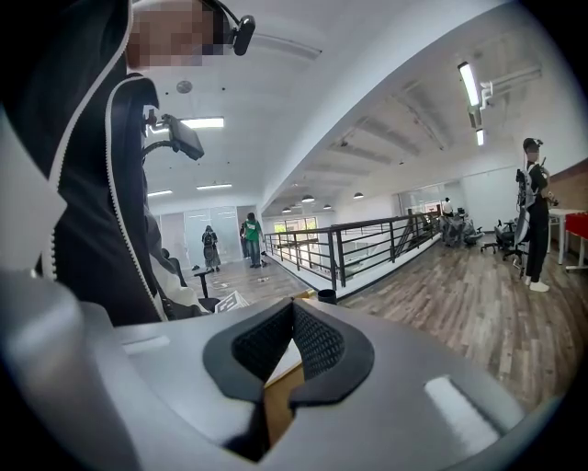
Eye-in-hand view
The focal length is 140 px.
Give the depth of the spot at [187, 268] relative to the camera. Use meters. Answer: 4.80
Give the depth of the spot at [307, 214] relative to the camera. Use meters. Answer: 6.87
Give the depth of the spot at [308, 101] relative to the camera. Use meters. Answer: 1.68
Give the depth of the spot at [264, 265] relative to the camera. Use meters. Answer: 4.31
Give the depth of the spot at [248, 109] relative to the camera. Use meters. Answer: 2.30
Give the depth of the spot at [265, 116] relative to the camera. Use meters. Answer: 2.59
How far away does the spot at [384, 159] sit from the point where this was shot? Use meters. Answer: 5.12
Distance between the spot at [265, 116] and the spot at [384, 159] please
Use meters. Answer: 5.30
